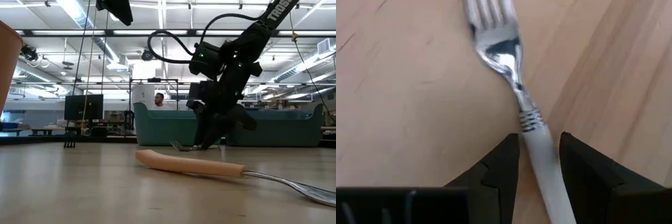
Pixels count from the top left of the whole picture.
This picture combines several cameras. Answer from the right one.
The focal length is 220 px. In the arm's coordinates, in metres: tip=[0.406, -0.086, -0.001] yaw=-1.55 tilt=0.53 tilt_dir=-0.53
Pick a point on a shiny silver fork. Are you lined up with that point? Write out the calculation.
Shiny silver fork: at (507, 61)
Where the gripper would land: (540, 141)
Offset right in the picture: about -0.018 m
Offset up in the picture: about 0.037 m
Picture right, in the arm's axes = (cos(yaw), sin(yaw)) = (cos(-1.55), sin(-1.55)) = (0.021, -1.000)
Picture up, in the arm's axes = (-sin(yaw), cos(yaw)) = (1.000, 0.021)
Move = offset right * picture right + offset up * picture up = -0.018 * (0.021, -1.000) + 0.037 * (1.000, 0.021) = (0.037, 0.019) m
Goal = tip + move = (0.406, -0.086) + (0.037, 0.019) = (0.443, -0.067) m
Distance to move = sqrt(0.037^2 + 0.019^2) = 0.042 m
Lined up (within 0.02 m)? 0.042 >= 0.02, so no
